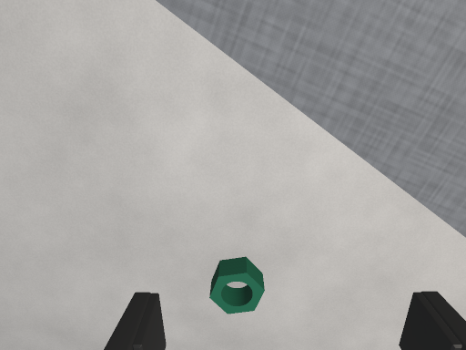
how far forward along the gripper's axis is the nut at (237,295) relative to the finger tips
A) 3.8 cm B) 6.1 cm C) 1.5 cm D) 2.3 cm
B) 6.1 cm
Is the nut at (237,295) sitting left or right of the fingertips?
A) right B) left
B) left
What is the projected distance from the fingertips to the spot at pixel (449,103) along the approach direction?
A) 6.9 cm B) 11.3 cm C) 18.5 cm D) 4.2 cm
A) 6.9 cm
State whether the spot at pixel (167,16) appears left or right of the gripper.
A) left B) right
A) left
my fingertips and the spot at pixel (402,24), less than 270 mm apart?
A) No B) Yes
B) Yes
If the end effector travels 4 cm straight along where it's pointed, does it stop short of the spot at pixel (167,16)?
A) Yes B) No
A) Yes
